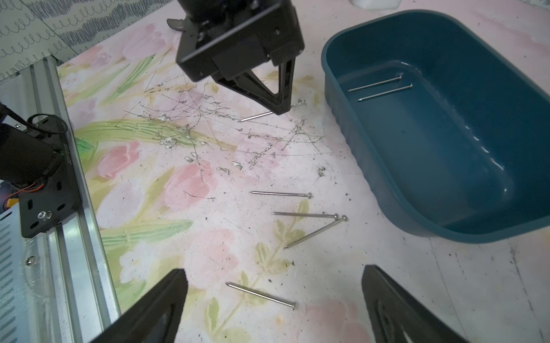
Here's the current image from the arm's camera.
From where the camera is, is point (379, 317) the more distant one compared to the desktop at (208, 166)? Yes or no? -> no
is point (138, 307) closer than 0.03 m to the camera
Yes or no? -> no
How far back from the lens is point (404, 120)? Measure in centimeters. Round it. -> 26 cm
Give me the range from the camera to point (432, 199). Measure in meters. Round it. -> 0.21 m
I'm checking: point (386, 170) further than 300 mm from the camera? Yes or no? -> no
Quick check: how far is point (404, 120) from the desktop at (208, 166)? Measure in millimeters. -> 271 mm
